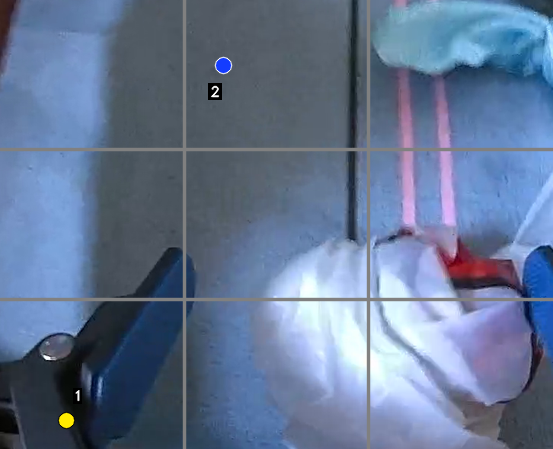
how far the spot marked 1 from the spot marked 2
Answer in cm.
15.2
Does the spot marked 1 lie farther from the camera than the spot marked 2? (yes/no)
no
